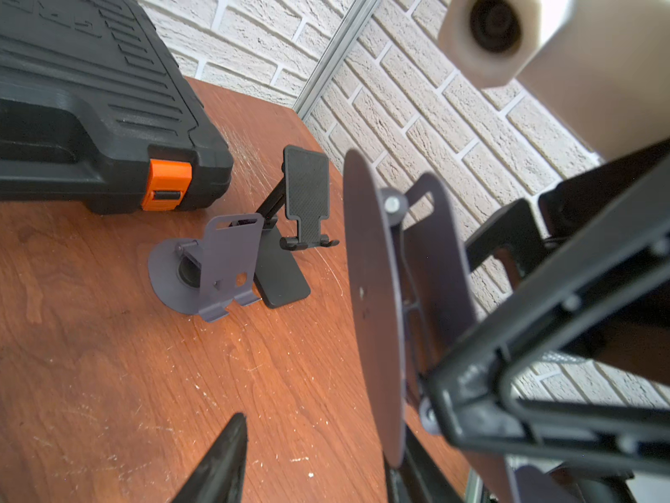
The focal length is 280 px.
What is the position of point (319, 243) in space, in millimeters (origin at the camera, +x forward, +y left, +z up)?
(312, 18, 8)

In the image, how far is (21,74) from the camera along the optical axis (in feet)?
0.61

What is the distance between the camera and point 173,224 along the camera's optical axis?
0.29 meters

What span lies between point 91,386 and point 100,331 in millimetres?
37

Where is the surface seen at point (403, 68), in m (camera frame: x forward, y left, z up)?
(0.607, -0.140, 0.355)

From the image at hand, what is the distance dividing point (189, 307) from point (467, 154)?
0.54m

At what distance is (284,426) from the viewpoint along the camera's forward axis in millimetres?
245

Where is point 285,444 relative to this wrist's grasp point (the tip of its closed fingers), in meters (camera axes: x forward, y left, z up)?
(0.144, 0.037, -0.103)

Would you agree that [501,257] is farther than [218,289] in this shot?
No

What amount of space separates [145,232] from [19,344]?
0.12 m

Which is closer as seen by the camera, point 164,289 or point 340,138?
point 164,289

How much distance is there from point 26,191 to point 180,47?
39.9 cm

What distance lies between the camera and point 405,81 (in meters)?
0.61

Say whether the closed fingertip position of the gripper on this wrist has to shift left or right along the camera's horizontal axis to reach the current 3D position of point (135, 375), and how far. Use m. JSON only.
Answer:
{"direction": "left", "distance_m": 0.142}

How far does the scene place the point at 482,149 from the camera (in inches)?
21.56

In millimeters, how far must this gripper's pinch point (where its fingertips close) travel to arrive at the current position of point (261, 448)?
171

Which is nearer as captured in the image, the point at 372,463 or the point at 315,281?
the point at 372,463

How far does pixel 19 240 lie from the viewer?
19.6 centimetres

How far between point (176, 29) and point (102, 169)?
362 mm

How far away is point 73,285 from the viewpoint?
203 mm

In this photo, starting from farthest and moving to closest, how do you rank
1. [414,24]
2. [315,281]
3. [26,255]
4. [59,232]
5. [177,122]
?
[414,24]
[315,281]
[177,122]
[59,232]
[26,255]

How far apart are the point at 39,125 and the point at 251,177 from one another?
251 mm

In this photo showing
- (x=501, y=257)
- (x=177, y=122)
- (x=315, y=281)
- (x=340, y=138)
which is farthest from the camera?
(x=340, y=138)

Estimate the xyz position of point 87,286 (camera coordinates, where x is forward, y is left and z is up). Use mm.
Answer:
(208, 194, -26)

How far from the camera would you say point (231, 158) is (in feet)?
0.97

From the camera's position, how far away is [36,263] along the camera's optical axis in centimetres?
19.5

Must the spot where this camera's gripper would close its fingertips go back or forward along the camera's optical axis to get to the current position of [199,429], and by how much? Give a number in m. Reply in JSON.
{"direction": "forward", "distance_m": 0.110}
